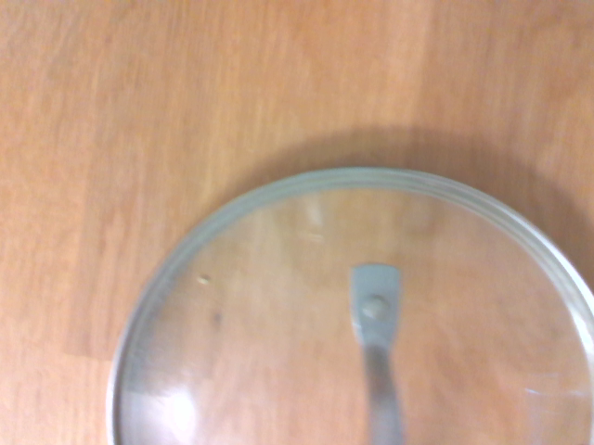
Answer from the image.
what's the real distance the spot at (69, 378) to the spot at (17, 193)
roughly 6.2 cm
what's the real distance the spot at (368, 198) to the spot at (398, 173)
roughly 1.2 cm
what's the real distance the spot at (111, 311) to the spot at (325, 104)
roughly 9.5 cm
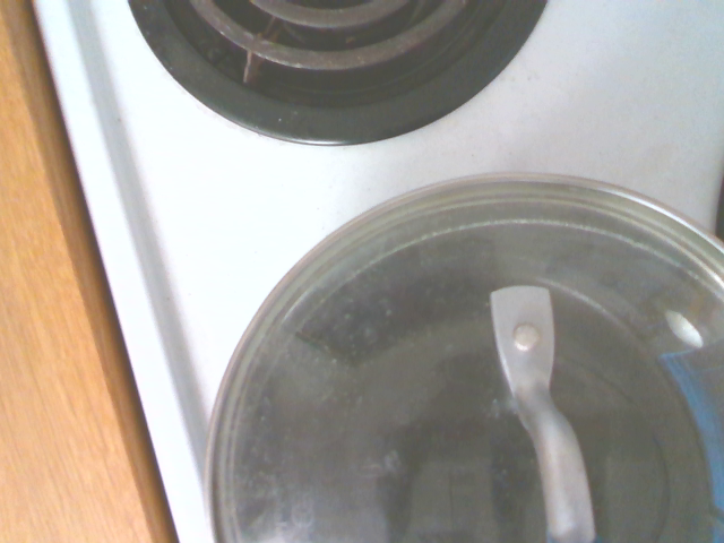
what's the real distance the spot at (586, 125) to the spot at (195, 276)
roughly 17.5 cm
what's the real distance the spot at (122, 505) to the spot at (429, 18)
roughly 23.5 cm
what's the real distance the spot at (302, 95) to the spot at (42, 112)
roughly 10.9 cm
